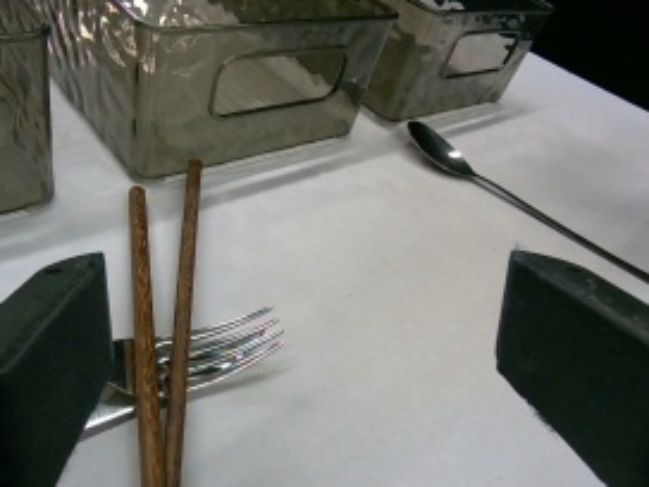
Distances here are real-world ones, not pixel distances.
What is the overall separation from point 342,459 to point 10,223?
0.519ft

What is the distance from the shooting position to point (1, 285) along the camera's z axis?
17.7 centimetres

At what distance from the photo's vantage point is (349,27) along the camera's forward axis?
26.2 centimetres

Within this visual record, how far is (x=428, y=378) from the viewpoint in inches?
8.06

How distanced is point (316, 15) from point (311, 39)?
9.5 cm

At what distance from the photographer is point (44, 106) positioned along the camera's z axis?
0.18 m

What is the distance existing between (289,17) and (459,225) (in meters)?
0.18

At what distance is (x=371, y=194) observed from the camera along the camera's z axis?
29.1cm

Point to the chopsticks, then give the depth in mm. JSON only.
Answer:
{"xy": [144, 352], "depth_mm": 167}

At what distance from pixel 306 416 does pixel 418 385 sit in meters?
0.05

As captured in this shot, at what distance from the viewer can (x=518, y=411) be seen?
207mm

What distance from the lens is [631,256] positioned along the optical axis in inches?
12.59

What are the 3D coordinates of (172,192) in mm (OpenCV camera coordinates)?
(-73, -25, 243)

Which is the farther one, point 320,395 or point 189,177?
point 189,177

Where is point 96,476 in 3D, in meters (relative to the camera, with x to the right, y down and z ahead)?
(-0.065, 0.066, 0.140)

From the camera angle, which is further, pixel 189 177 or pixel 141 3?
pixel 141 3

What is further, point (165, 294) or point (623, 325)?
point (165, 294)

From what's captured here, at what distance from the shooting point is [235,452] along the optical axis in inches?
6.25
